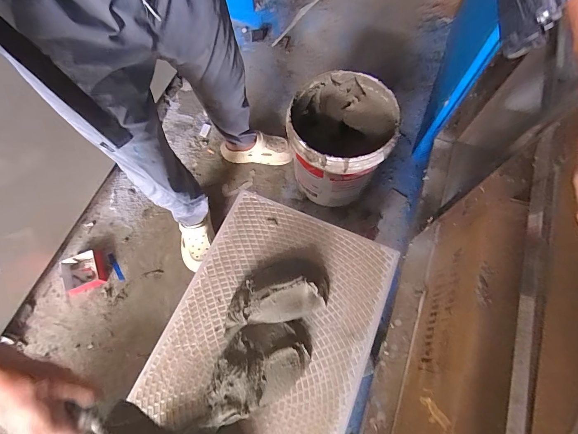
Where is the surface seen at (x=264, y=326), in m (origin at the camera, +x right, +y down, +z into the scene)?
(-0.048, 0.220, 0.624)

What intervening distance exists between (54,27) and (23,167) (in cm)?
103.3

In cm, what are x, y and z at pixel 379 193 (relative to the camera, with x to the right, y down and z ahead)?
(35.5, -9.4, 122.6)

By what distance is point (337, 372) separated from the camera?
61.7 centimetres

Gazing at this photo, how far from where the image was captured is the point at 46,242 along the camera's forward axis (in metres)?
1.151

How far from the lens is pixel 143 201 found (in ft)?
3.904

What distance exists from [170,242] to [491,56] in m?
1.108

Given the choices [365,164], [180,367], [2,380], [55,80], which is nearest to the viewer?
[2,380]

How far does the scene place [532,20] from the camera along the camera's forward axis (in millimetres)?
274

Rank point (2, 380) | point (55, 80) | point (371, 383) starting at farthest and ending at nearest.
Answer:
point (371, 383) > point (55, 80) > point (2, 380)

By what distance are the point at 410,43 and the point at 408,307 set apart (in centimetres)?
135.5

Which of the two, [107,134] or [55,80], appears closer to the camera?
[55,80]

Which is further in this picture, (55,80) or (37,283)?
(37,283)

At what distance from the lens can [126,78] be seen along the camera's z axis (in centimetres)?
52.1

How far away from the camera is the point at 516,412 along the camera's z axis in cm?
37.8

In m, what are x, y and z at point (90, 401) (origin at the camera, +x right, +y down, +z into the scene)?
(-0.246, 0.228, 0.385)

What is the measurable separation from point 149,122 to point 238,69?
29.7 cm

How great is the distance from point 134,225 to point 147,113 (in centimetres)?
70.9

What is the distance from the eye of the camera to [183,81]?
4.644ft

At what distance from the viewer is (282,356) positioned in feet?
1.961

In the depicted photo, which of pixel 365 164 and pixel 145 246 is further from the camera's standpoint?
pixel 145 246

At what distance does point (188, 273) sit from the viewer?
1075 millimetres

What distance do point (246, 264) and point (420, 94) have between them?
120.6 cm
